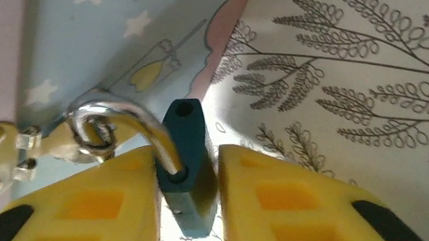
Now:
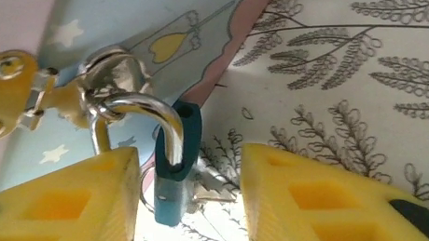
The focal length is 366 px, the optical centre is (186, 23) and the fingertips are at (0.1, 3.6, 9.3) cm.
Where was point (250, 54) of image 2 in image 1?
[217, 74]
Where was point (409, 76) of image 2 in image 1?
[348, 105]
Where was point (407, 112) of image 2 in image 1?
[347, 136]
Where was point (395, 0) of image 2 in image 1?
[332, 35]
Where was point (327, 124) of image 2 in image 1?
[285, 141]
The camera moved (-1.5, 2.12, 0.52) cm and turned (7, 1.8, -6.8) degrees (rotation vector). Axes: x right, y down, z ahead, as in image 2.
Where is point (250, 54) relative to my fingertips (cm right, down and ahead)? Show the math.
Same point in image 1: (217, 74)
Lens distortion: small
With the camera's turn undone = (217, 74) rotated by (-7, -1.8, 6.8) degrees = (197, 123)
Shift in y = 123 - 54 = 69 px
Pixels from centre = 123 - 23 = 100 px
Depth = (focal length * move down - pixels from centre * move ahead) / shift = (366 * 2.12 - 100 * 0.52) / 69 = (775.92 - 52) / 69 = 723.92 / 69 = 10.5 cm
Right of the camera = (x - centre x) * depth / focal length = (250 - 186) * 10.5 / 366 = 1.8 cm
Down from the camera = (y - centre y) * depth / focal length = (54 - 23) * 10.5 / 366 = 0.9 cm
Offset = (right, down, depth) - fingertips = (1.8, 0.9, 10.5) - (0.1, 3.6, 9.3) = (1.7, -2.7, 1.2) cm
Is that point where the fingertips would close? no
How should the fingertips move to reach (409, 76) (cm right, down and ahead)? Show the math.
Same point in image 1: (348, 105)
Lens distortion: small
With the camera's turn undone = (348, 105) rotated by (-7, -1.8, 6.8) degrees = (327, 171)
Shift in y = 171 - 76 = 95 px
Pixels from centre = 171 - 23 = 148 px
Depth = (focal length * move down - pixels from centre * move ahead) / shift = (366 * 2.12 - 148 * 0.52) / 95 = (775.92 - 76.96) / 95 = 698.96 / 95 = 7.4 cm
Right of the camera = (x - centre x) * depth / focal length = (409 - 186) * 7.4 / 366 = 4.5 cm
Down from the camera = (y - centre y) * depth / focal length = (76 - 23) * 7.4 / 366 = 1.1 cm
Offset = (right, down, depth) - fingertips = (4.5, 1.1, 7.4) - (0.1, 3.6, 9.3) = (4.4, -2.5, -1.9) cm
Is that point where the fingertips would close? no
